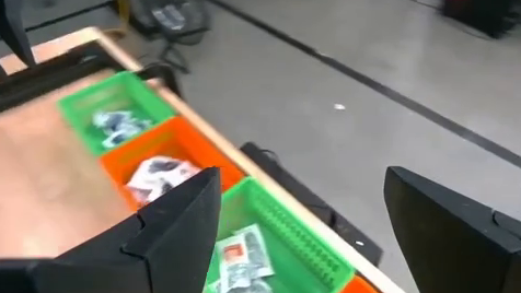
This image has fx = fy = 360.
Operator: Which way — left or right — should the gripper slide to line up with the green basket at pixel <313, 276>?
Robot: Right.
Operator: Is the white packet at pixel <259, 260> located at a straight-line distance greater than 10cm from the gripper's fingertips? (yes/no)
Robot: Yes.
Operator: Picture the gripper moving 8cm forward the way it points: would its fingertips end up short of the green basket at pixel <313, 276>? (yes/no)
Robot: Yes.
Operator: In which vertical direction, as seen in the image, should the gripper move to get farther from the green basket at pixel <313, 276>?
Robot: Up.
